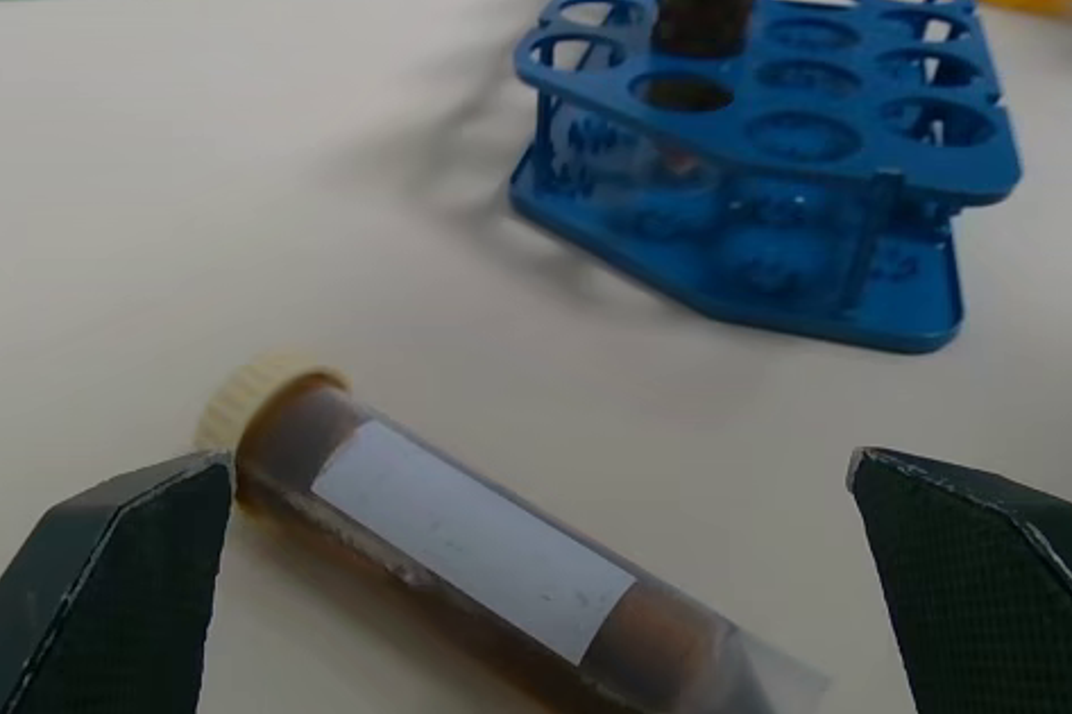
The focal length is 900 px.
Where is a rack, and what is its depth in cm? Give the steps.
Position in the image: (771, 107)
Edge pixels: (538, 102), (1017, 142)
Size in pixels = √((1017 − 538)² + (142 − 102)²) = 481 px
Real size ≈ 12.5 cm
Distance from the camera = focal length × real size ÷ size in pixels = 900 × 12.5 ÷ 481 = 23.4 cm
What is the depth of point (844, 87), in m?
0.243
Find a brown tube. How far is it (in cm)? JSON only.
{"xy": [499, 583], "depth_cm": 14.5}
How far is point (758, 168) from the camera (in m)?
0.214
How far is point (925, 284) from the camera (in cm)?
24.4
